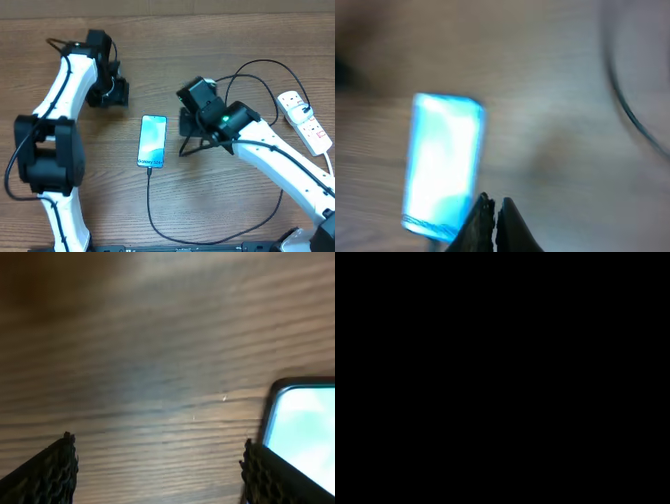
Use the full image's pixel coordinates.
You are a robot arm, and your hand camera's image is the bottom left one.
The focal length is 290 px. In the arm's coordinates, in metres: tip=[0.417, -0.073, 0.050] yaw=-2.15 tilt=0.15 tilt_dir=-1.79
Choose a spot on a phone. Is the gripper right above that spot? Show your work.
Phone: pixel (327, 431)
Spot straight below the gripper: (146, 375)
Error right in the image ≈ 0.104 m
Error up in the image ≈ -0.040 m
Image right, in the arm's axes = (cos(yaw), sin(yaw)) = (cos(-2.15), sin(-2.15)) = (-0.547, -0.837)
Image up, in the arm's axes = (-sin(yaw), cos(yaw)) = (0.837, -0.547)
Move = error right · image right + error up · image up = 0.104 · (-0.547, -0.837) + (-0.040) · (0.837, -0.547) = (-0.090, -0.065) m
Goal = tip + move = (0.417, -0.073) + (-0.090, -0.065) = (0.327, -0.138) m
Distance to move = √((-0.090)² + (-0.065)²) = 0.111 m
Lined up (within 0.02 m)? 0.111 ≥ 0.02, so no
